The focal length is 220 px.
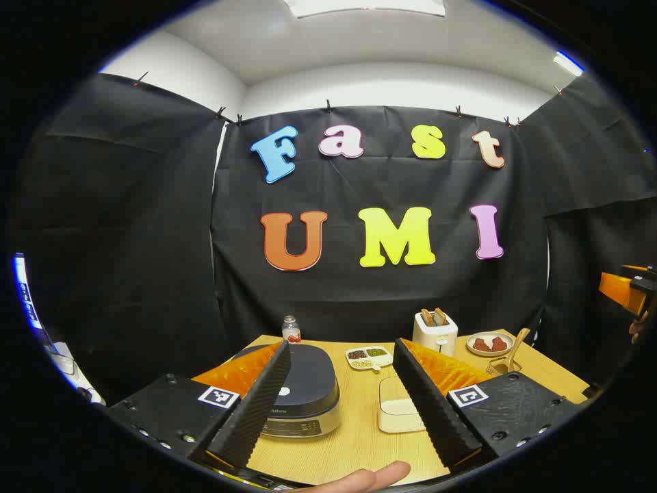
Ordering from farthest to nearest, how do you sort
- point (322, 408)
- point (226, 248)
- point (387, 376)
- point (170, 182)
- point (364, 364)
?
point (226, 248), point (170, 182), point (364, 364), point (387, 376), point (322, 408)

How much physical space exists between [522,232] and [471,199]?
12.46 inches

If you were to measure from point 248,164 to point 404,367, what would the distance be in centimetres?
112.2

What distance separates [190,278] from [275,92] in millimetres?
1311

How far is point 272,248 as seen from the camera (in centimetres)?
93.7

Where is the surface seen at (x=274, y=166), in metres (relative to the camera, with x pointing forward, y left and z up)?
(0.966, 0.264, 0.432)

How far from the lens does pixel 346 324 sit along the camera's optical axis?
88.3 centimetres

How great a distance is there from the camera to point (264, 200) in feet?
3.143

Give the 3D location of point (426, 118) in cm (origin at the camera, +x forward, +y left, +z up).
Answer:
(88.8, -49.5, 78.4)

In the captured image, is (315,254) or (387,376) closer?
(387,376)

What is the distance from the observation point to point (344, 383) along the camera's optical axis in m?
0.490

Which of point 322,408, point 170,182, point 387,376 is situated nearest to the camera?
point 322,408

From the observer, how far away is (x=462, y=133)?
86.0cm

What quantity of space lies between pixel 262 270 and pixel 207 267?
29.0 cm

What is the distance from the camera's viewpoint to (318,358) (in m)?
0.380

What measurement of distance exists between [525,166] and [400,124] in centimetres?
73.7

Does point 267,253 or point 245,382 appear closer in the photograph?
point 245,382

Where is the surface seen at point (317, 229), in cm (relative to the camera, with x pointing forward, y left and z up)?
(92.2, 4.8, 8.0)

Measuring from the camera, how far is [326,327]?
89.1 centimetres

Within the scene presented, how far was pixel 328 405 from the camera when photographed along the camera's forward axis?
25.7 cm

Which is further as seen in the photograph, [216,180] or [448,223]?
[216,180]

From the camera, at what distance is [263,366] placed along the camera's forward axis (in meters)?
0.098

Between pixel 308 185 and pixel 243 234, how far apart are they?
1.267 feet
